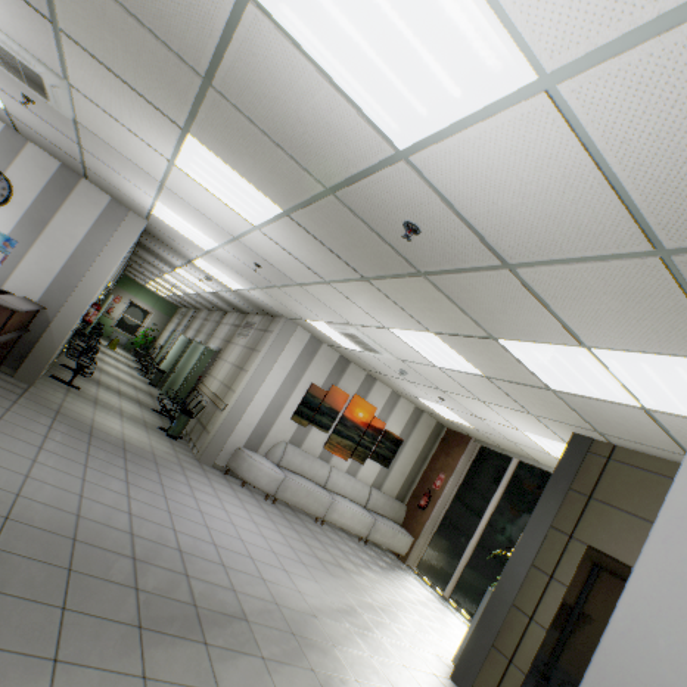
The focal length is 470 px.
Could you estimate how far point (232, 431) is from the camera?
371 inches

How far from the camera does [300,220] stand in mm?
4419

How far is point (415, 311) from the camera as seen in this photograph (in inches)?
194

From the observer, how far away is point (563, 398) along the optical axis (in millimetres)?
4755

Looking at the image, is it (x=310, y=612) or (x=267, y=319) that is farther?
(x=267, y=319)

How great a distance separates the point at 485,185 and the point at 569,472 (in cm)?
430

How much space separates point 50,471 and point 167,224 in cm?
428

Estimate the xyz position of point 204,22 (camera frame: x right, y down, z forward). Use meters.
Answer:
(-0.71, -1.65, 2.64)

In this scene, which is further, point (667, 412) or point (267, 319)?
point (267, 319)

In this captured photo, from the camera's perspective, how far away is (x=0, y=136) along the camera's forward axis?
7.73 meters

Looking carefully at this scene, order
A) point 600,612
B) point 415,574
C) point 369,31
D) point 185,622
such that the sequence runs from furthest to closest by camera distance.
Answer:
point 415,574
point 600,612
point 185,622
point 369,31

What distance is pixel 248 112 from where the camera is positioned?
3213 mm

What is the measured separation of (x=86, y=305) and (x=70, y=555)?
18.3 feet

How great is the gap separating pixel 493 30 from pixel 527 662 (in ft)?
18.1

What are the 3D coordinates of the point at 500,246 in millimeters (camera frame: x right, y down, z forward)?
(978, -586, 2895)

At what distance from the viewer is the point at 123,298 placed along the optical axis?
81.8 feet

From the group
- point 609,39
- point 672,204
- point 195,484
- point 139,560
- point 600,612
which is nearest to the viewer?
point 609,39

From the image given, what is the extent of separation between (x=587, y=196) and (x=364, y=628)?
5.18 m

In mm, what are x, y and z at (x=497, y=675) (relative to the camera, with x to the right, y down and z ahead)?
(1683, 3629, 4769)

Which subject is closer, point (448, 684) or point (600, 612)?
point (600, 612)

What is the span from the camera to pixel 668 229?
78.7 inches

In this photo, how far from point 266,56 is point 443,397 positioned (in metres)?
6.62

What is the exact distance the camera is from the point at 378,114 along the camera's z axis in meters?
2.47
